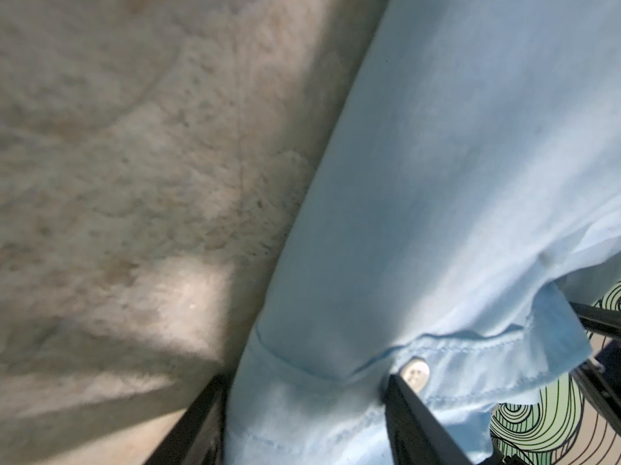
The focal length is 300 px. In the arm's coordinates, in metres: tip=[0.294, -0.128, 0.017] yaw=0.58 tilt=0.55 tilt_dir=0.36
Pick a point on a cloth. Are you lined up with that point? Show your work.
Cloth: at (536, 125)
Where the gripper would land: (302, 386)
Offset right in the image ≈ 0.046 m
Offset up in the image ≈ 0.075 m
Image right, in the arm's axes = (cos(yaw), sin(yaw)) = (cos(0.58), sin(0.58)) = (0.836, 0.548)
Image up, in the arm's axes = (-sin(yaw), cos(yaw)) = (-0.548, 0.836)
Move = offset right * image right + offset up * image up = 0.046 * (0.836, 0.548) + 0.075 * (-0.548, 0.836) = (-0.003, 0.088) m
Goal = tip + move = (0.294, -0.128) + (-0.003, 0.088) = (0.291, -0.040) m
Distance to move = sqrt((-0.003)^2 + 0.088^2) = 0.088 m
Lined up (within 0.02 m)? 0.088 >= 0.02, so no
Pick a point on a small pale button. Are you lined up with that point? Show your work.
Small pale button: at (415, 371)
Where the gripper would land: (302, 386)
Offset right in the image ≈ 0.039 m
Offset up in the image ≈ -0.006 m (measured in the arm's xy plane; from this camera angle, the point appears above the landing spot)
Image right, in the arm's axes = (cos(yaw), sin(yaw)) = (cos(0.58), sin(0.58)) = (0.836, 0.548)
Image up, in the arm's axes = (-sin(yaw), cos(yaw)) = (-0.548, 0.836)
Move = offset right * image right + offset up * image up = 0.039 * (0.836, 0.548) + (-0.006) * (-0.548, 0.836) = (0.036, 0.016) m
Goal = tip + move = (0.294, -0.128) + (0.036, 0.016) = (0.330, -0.112) m
Distance to move = sqrt(0.036^2 + 0.016^2) = 0.039 m
Lined up (within 0.02 m)? 0.039 >= 0.02, so no
